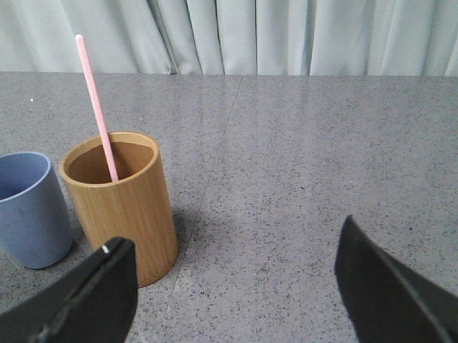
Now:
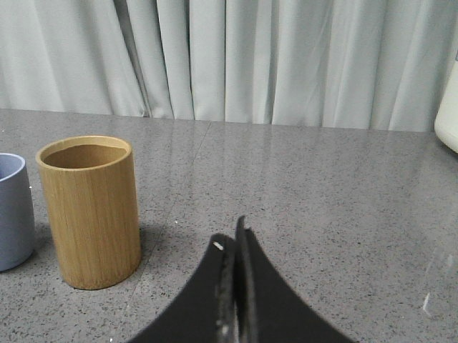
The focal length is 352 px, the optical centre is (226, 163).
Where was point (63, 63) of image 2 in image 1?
[82, 21]
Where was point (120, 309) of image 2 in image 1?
[161, 310]
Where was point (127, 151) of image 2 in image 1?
[154, 153]
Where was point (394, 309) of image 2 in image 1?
hidden
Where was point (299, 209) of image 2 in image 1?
[342, 186]
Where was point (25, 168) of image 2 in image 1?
[52, 170]
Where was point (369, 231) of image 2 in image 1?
[422, 213]
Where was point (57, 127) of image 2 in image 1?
[84, 92]
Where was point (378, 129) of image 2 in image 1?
[433, 76]
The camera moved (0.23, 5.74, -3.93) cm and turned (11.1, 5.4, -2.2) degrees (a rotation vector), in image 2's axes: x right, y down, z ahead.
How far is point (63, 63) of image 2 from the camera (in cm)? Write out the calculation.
Same point in image 1: (82, 21)
Lens distortion: small
Corrected for the turn = (82, 21) rotated by (-11.1, -5.4, 2.2) degrees = (56, 85)
Parallax in y = 85 - 63 = 22 px
Pixels from centre = 85 - 163 = -78 px
Depth = (focal length * move down - pixels from centre * move ahead) / parallax = (352 * 5.74 - (-78) * (-3.93)) / 22 = (2020.48 - 306.54) / 22 = 1713.94 / 22 = 77.9 cm
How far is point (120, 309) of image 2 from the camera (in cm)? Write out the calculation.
Same point in image 1: (161, 310)
Lens distortion: small
Corrected for the turn = (161, 310) rotated by (-11.1, -5.4, 2.2) degrees = (109, 400)
Parallax in y = 400 - 309 = 91 px
Pixels from centre = 400 - 163 = 237 px
Depth = (focal length * move down - pixels from centre * move ahead) / parallax = (352 * 5.74 - 237 * (-3.93)) / 91 = (2020.48 - (-931.41)) / 91 = 2951.89 / 91 = 32.4 cm
